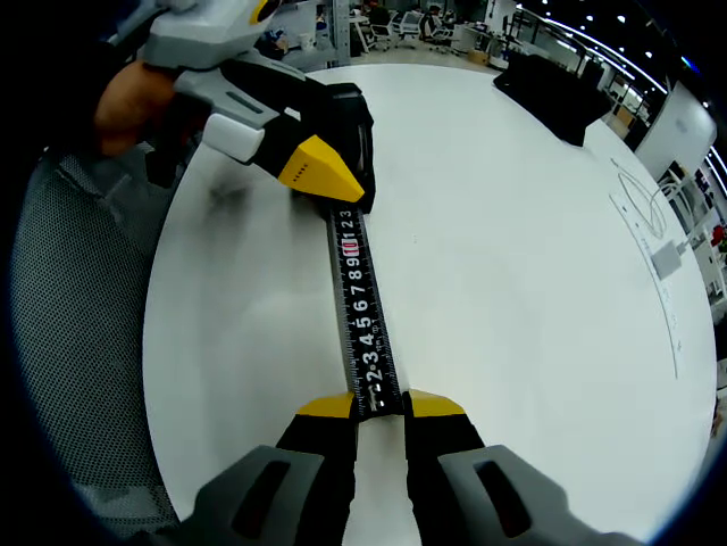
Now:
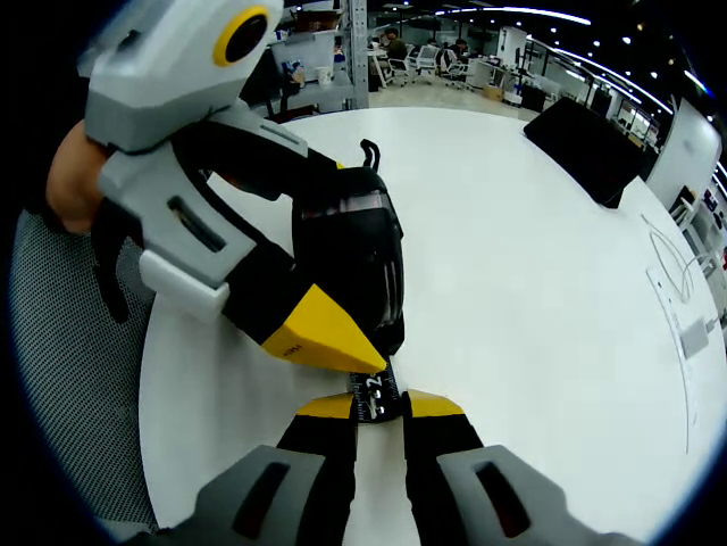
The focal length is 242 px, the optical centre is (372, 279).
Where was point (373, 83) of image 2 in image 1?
[355, 48]
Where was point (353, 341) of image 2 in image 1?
[342, 168]
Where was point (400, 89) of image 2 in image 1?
[382, 53]
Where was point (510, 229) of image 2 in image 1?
[470, 144]
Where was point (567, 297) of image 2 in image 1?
[523, 191]
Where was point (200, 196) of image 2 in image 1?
[244, 92]
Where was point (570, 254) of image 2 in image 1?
[527, 165]
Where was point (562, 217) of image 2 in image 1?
[521, 142]
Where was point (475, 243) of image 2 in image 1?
[439, 151]
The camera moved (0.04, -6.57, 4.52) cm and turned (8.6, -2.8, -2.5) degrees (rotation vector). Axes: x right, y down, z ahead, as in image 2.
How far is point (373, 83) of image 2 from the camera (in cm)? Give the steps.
In image 1: (355, 48)
Lens distortion: too large to triangulate
Estimated depth ~ 296.9 cm
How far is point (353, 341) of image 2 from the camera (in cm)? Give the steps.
In image 1: (342, 168)
Lens distortion: too large to triangulate
Estimated depth ~ 8.8 cm
